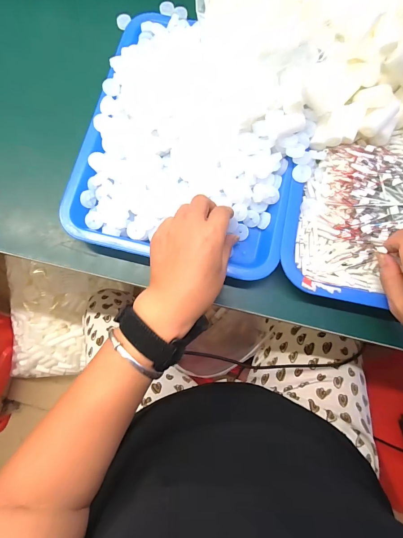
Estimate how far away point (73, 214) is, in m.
0.321
